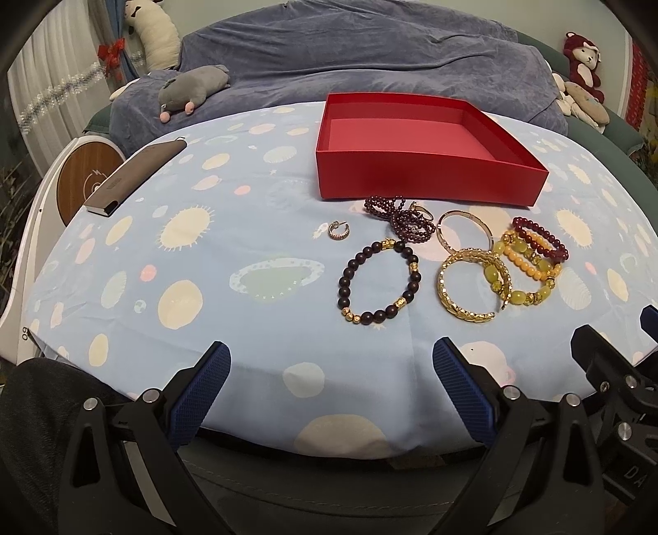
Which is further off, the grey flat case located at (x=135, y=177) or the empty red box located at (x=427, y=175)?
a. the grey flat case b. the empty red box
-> a
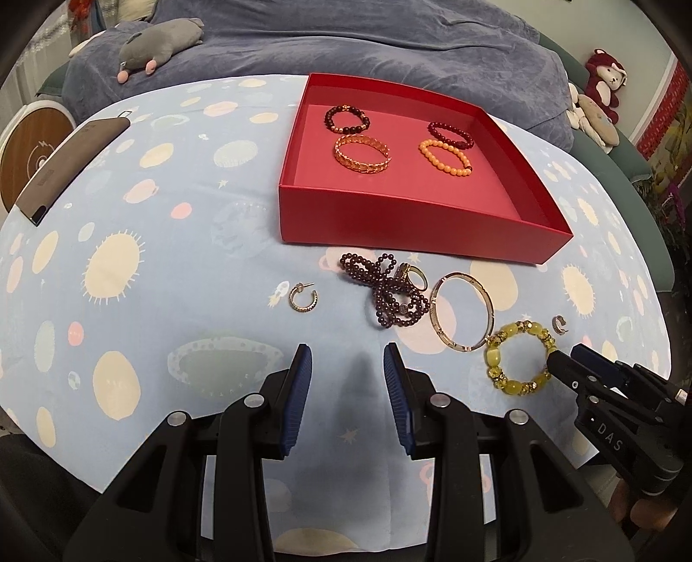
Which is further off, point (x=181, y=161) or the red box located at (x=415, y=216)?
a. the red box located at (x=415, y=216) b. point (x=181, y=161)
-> b
